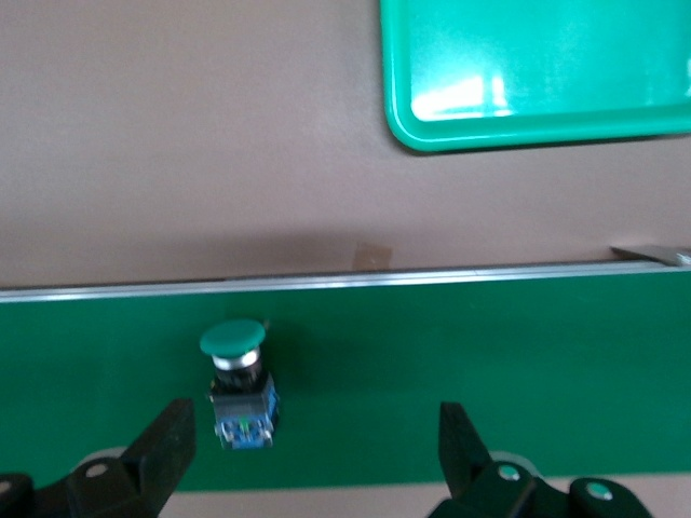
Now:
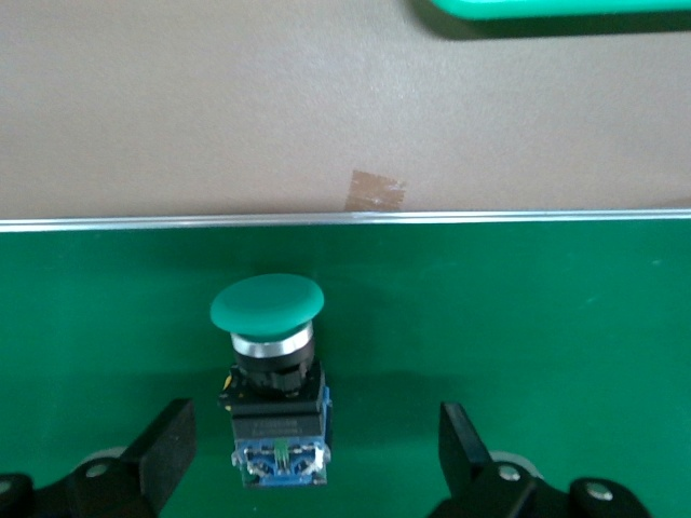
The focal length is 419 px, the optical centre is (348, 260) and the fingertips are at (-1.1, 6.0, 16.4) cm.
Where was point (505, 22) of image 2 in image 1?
[453, 150]
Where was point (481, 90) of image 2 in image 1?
[441, 188]
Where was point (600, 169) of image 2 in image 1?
[527, 237]
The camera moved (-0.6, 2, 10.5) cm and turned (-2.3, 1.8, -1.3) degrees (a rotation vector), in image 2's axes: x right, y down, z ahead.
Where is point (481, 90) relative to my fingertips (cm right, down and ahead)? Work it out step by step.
Same point in image 1: (441, 188)
Lens distortion: small
Without the rotation = (441, 188) rotated by (2.3, -1.8, 1.3) degrees = (430, 173)
Parallax in y = 173 - 90 = 83 px
Pixels from centre = 173 - 260 = -87 px
Depth = (focal length × move down - pixels from centre × move ahead) / parallax = (419 × 2 - (-87) × 10.5) / 83 = (838 - (-913.5)) / 83 = 1751.5 / 83 = 21.1 cm
Right of the camera = (x - centre x) × depth / focal length = (481 - 348) × 21.1 / 419 = 6.7 cm
Down from the camera = (y - centre y) × depth / focal length = (90 - 260) × 21.1 / 419 = -8.6 cm
Offset = (right, down, depth) - fingertips = (6.7, -8.6, 21.1) - (-1.1, 6.0, 16.4) = (7.8, -14.6, 4.7) cm
Between the fingers? no
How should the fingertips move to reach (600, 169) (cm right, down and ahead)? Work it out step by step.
Same point in image 1: (527, 237)
Lens distortion: small
Without the rotation = (527, 237) rotated by (2.3, -1.8, 1.3) degrees = (513, 224)
Parallax in x = 513 - 600 = -87 px
Pixels from centre = 513 - 348 = 165 px
Depth = (focal length × move right - pixels from centre × move ahead) / parallax = (419 × (-0.6) - 165 × 10.5) / (-87) = (-251.4 - 1732.5) / (-87) = -1983.9 / (-87) = 22.8 cm
Right of the camera ≈ 13.9 cm
Down from the camera ≈ -5.0 cm
Offset = (right, down, depth) - fingertips = (13.9, -5.0, 22.8) - (-1.1, 6.0, 16.4) = (15.0, -11.0, 6.4) cm
Between the fingers? no
